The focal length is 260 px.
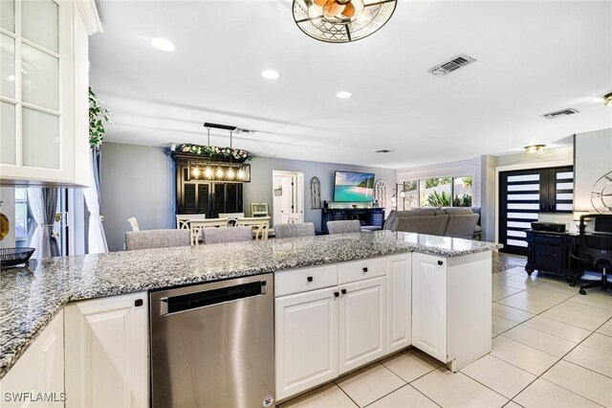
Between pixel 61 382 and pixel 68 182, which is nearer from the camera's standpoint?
pixel 61 382

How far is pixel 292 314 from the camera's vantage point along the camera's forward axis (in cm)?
162

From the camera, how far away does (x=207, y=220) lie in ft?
13.3

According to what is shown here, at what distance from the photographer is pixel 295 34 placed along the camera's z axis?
1855mm

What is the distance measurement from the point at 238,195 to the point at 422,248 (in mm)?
4864

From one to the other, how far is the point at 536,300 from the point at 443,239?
6.56 feet

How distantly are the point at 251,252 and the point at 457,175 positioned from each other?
287 inches

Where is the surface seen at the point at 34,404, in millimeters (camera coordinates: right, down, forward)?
(-876, 648, 843)

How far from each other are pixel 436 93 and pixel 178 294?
3.04m

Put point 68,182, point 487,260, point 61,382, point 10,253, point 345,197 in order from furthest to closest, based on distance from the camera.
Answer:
point 345,197 → point 487,260 → point 10,253 → point 68,182 → point 61,382

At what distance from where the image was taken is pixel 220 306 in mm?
1404

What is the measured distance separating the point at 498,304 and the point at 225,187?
17.5ft

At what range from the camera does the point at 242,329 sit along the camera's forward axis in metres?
1.46

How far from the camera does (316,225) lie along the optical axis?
306 inches

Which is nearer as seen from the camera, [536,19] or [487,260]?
[536,19]

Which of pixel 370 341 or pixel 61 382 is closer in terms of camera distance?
pixel 61 382

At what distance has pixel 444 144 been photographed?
523cm

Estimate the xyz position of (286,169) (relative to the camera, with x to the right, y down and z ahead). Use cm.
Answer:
(-54, -96, 718)

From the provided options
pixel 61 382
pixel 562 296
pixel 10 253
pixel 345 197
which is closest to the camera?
pixel 61 382

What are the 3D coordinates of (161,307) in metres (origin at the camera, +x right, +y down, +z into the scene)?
(-0.70, 0.50, 1.27)

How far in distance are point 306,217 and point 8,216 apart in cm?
602

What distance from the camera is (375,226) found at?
26.6 ft

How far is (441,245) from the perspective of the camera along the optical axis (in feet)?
7.25
